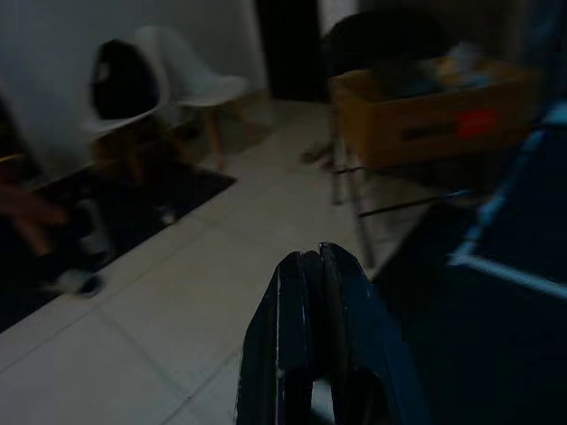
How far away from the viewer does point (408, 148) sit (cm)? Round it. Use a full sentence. The z-distance from the camera to point (408, 148) is 93 centimeters.
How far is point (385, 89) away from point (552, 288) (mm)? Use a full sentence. The 3D distance between point (385, 89) and point (552, 288) comes to 721 millimeters.
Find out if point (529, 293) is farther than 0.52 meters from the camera yep
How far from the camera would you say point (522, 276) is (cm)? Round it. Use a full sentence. In this image, the depth of point (522, 276) is roughly 108 centimeters.
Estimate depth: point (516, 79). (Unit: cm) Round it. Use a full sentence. The depth of point (516, 79) is 88 centimeters.
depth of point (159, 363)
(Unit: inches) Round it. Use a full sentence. In this image, the depth of point (159, 363) is roughly 42 inches.
